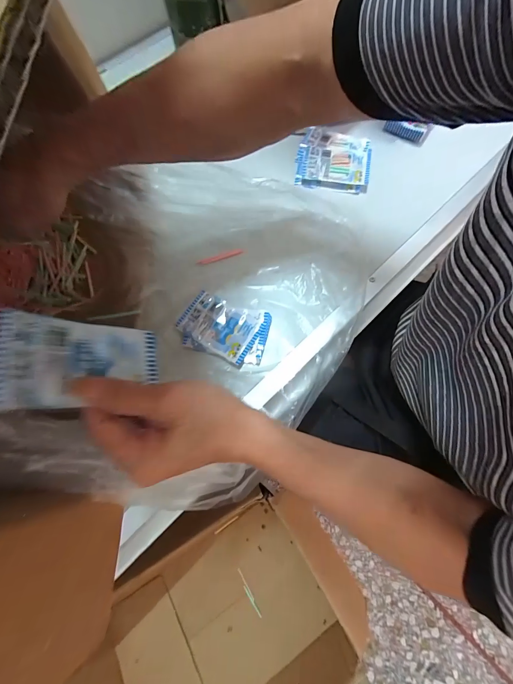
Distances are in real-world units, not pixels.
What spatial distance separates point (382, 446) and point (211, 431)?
0.956ft

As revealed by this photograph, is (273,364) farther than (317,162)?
No

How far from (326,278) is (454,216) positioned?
22.4 cm

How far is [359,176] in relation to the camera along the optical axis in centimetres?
44.5

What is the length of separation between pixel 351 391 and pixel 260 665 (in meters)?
0.615

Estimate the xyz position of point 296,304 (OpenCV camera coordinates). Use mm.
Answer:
(55, -50, 384)

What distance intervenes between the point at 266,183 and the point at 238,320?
0.657ft

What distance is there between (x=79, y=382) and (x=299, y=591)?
2.677 ft

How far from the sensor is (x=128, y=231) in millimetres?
380

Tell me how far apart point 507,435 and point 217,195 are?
0.403 m

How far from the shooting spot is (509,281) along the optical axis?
0.214 metres

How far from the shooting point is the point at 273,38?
212mm

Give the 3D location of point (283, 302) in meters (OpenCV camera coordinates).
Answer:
(0.036, -0.054, 0.383)

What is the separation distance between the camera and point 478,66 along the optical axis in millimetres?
171

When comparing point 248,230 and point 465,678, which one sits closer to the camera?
point 248,230

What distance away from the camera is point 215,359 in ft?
1.204

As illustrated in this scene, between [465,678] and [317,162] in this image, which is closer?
[317,162]

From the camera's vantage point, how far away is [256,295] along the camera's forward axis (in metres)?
0.390

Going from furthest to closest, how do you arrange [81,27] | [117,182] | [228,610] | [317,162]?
1. [228,610]
2. [81,27]
3. [317,162]
4. [117,182]

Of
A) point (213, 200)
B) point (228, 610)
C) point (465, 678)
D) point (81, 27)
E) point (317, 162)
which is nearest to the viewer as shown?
point (213, 200)

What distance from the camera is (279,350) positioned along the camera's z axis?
364mm

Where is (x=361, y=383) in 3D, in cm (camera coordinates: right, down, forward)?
(16.9, 6.6, 45.4)

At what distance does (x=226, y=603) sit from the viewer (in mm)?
620
